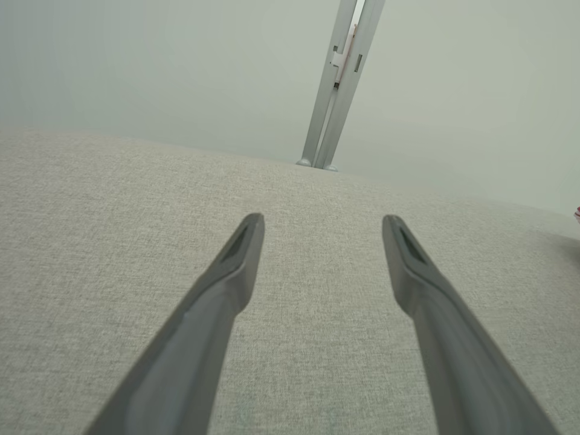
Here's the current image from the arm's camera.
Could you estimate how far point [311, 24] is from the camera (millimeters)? Looks like 555 millimeters.
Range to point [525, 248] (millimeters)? Depth: 352 millimeters.
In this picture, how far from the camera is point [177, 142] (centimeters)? Looks like 67.9 centimeters.
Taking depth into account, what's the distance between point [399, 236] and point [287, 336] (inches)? Somewhere around 5.0 inches.
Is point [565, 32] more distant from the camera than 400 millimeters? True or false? True
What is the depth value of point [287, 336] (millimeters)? The camera is 192 millimeters from point [287, 336].
